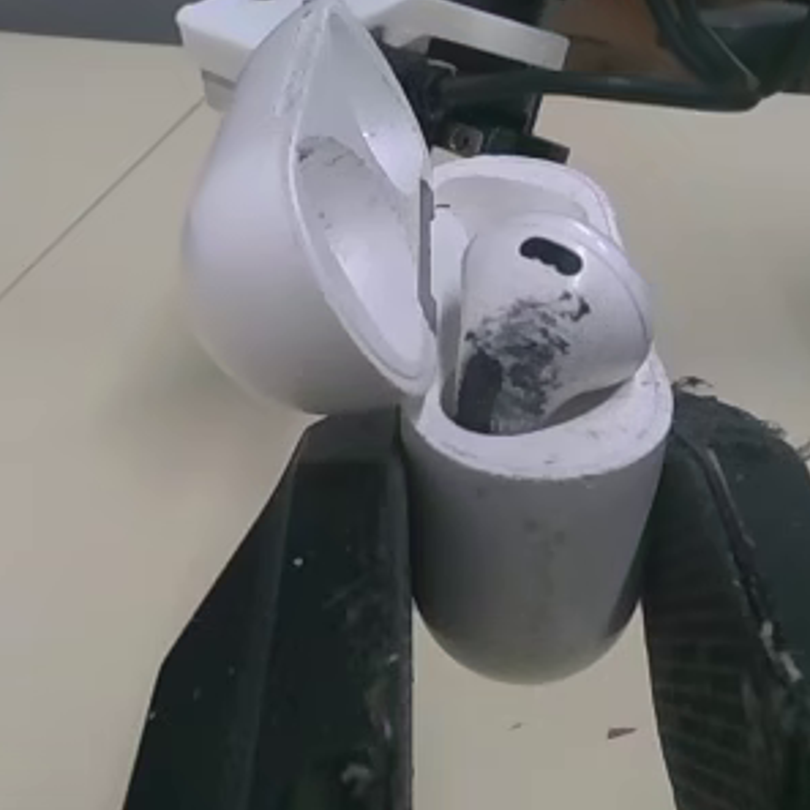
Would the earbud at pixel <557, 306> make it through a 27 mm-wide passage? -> Yes
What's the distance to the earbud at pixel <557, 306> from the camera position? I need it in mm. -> Roughly 76 mm
